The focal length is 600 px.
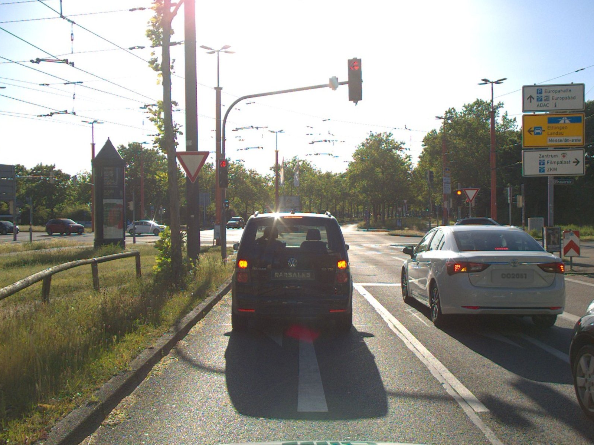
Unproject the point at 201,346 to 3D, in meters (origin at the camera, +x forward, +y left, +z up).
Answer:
(7.40, 1.18, -1.45)

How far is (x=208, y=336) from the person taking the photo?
26.3 ft

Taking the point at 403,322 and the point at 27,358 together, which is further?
the point at 403,322

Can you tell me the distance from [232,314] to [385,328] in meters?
2.68

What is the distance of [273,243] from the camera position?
31.9 ft

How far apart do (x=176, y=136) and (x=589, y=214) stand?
66.3m

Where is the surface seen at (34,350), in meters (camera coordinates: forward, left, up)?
(5.52, 2.41, -1.12)

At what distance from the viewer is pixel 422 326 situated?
8721mm

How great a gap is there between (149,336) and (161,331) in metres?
0.37

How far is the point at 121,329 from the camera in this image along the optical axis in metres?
7.33

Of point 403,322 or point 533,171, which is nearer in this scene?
point 403,322

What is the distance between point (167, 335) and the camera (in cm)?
730

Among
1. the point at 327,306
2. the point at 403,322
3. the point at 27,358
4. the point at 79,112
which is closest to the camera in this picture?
the point at 27,358

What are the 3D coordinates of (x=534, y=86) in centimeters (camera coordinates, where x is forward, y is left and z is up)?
(2235, -885, 483)

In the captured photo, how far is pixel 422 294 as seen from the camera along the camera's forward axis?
10.4m

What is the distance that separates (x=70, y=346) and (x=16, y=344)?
0.51 metres

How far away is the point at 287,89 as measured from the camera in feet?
57.5

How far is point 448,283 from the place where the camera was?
8625 millimetres

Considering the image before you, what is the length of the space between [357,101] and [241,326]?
1012 cm

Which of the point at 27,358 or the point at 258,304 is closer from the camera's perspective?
the point at 27,358

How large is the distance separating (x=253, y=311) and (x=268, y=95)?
10843mm

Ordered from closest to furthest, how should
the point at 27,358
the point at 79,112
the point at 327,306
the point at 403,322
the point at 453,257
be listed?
the point at 27,358, the point at 327,306, the point at 453,257, the point at 403,322, the point at 79,112

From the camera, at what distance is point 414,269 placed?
10.9 metres
